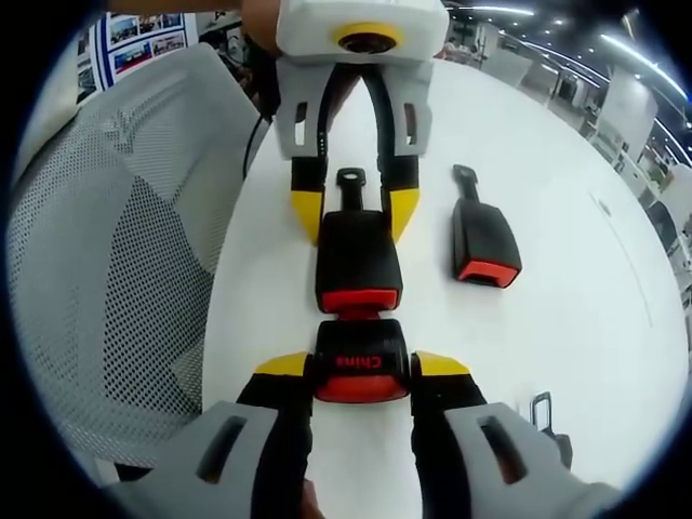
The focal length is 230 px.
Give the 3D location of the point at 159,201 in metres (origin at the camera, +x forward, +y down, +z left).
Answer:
(0.186, -0.066, 0.218)

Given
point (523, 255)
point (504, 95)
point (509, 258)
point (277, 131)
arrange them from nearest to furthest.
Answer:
point (277, 131) → point (509, 258) → point (523, 255) → point (504, 95)

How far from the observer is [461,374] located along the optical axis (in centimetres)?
8.0

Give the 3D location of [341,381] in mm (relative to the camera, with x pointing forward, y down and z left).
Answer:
(105, 61, 5)

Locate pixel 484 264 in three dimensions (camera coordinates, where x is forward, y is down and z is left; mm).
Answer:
(144, 3, -95)

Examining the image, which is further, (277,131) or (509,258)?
(509,258)

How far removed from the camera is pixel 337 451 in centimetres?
10.1

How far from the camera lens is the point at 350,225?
15.7 cm

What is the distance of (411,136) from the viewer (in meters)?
0.13

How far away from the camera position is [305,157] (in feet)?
0.42

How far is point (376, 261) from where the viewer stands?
139 millimetres

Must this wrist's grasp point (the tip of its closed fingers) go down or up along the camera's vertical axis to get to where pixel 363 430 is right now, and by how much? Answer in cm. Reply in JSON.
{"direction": "down", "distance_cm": 4.1}

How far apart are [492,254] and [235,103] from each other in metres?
0.38

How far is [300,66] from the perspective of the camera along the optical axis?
0.09 metres

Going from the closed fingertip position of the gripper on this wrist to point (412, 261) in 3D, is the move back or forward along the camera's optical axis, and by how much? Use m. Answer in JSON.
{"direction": "forward", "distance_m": 0.053}

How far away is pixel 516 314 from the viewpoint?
151mm

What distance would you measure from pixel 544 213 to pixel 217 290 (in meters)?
0.38

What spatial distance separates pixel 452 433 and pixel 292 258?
15.9 cm

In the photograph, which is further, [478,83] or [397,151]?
[478,83]

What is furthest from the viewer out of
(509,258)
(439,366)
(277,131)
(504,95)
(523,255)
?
(504,95)

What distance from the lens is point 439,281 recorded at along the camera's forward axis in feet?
0.55

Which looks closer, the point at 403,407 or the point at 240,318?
the point at 403,407

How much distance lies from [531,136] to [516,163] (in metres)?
0.20

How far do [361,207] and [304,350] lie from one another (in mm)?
119

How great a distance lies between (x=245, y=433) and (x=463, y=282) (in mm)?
173

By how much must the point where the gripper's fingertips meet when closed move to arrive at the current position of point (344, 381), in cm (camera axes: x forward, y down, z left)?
(-2.1, 0.0, 0.8)

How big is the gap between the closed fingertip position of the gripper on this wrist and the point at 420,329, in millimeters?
50
